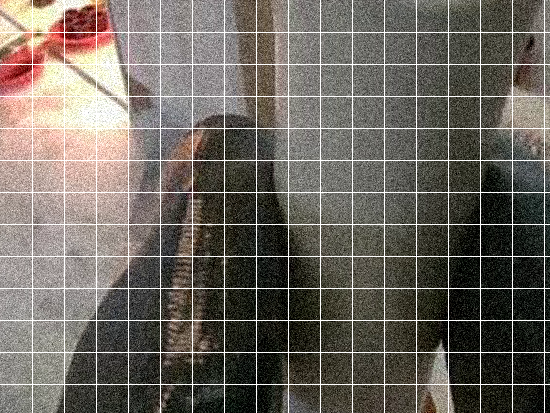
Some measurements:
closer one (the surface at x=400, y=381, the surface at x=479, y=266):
surface at x=479, y=266
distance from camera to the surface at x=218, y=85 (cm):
114.6
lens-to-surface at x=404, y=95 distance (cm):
6.6
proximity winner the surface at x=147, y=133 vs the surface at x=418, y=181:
surface at x=418, y=181
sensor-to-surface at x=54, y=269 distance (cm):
116.7
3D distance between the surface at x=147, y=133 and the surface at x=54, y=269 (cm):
33.3
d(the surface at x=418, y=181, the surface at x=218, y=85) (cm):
109.4
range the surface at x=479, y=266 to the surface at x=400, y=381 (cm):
2.6
